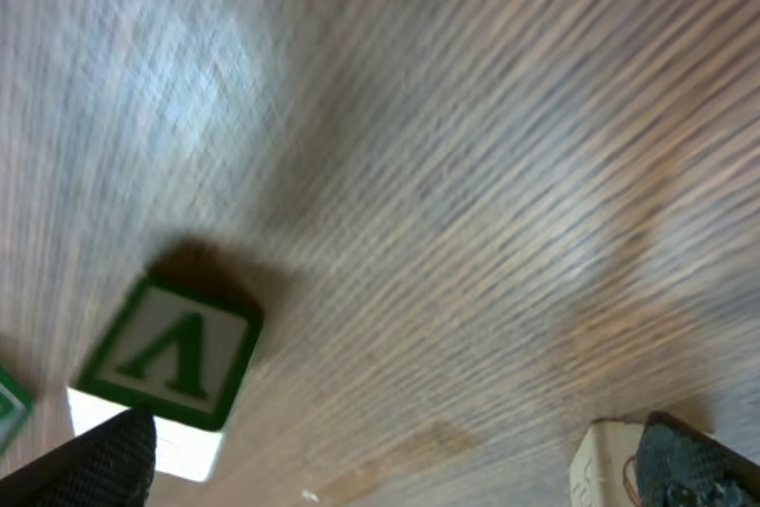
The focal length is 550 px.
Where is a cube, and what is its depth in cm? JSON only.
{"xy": [169, 362], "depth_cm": 11.2}
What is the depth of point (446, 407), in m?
0.141
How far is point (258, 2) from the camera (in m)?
0.073
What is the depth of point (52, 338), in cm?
14.9
